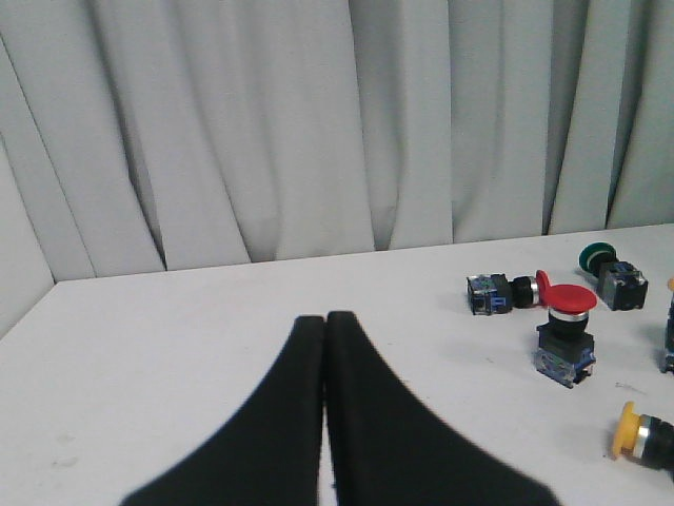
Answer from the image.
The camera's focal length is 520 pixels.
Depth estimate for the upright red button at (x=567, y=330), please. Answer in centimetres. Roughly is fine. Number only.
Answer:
39
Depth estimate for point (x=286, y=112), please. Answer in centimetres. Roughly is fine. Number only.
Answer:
57
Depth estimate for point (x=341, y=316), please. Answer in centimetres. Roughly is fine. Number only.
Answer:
11
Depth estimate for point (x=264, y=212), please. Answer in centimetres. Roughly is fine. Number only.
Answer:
63
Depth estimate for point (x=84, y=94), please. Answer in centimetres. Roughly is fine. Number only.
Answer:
54
